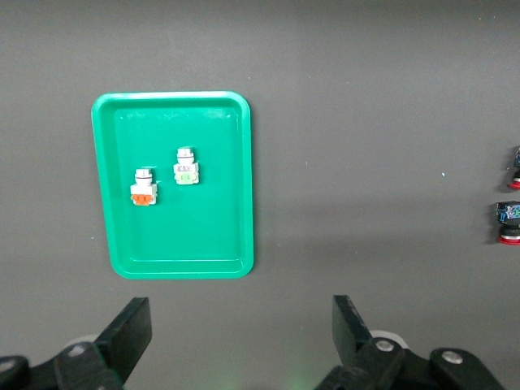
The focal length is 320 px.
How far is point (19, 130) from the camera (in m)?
0.55
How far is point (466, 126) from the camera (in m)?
0.55
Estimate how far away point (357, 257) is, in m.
0.60
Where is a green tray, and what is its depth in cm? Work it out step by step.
Position in the image: (193, 235)
Endpoints: (170, 92), (174, 278)
Size in the image = √((174 − 170)² + (278 − 92)²) = 186 px
Real size ≈ 33.0 cm
Distance = focal length × real size ÷ size in the image = 320 × 33.0 ÷ 186 = 56.8 cm
